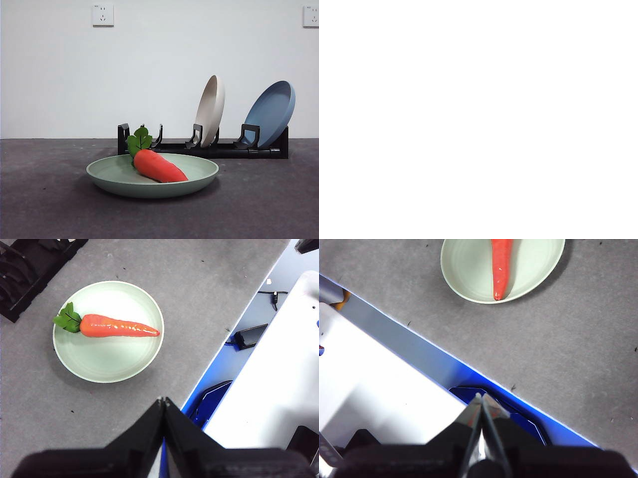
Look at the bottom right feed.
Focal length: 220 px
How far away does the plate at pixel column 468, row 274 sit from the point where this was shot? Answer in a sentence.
The plate at pixel column 468, row 274 sits about 39 centimeters away.
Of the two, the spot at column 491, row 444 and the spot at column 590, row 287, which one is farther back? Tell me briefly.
The spot at column 590, row 287, I'd say.
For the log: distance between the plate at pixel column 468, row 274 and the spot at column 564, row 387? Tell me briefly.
It's about 24 centimeters.
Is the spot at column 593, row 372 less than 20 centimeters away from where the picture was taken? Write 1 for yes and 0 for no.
0
